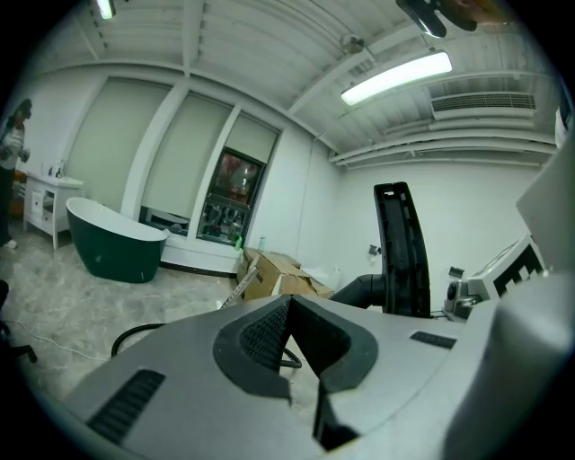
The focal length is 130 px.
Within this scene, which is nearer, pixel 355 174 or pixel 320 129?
pixel 320 129

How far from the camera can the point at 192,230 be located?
154.7 centimetres

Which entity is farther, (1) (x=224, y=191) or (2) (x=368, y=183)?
(2) (x=368, y=183)

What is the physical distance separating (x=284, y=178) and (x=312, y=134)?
1088mm

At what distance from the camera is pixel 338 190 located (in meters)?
2.69

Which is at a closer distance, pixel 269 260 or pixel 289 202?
pixel 269 260

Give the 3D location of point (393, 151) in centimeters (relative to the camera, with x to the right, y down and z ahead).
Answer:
(153.5, -112.6, 154.8)

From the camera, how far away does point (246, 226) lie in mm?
2168

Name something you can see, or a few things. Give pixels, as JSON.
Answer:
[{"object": "nozzle", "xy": [401, 252]}, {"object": "green tub", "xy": [117, 242]}]

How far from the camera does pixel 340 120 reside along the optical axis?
5.812 ft

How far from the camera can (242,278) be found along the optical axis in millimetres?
1566

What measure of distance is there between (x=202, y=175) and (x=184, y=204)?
463 millimetres

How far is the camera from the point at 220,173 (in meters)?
1.83

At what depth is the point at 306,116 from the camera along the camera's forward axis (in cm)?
185.9

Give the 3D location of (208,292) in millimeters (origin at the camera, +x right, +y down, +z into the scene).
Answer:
(-941, 758, 1359)

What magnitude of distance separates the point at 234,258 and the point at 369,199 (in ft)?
7.70

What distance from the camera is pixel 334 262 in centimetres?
235.3

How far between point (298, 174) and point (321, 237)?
1255 millimetres
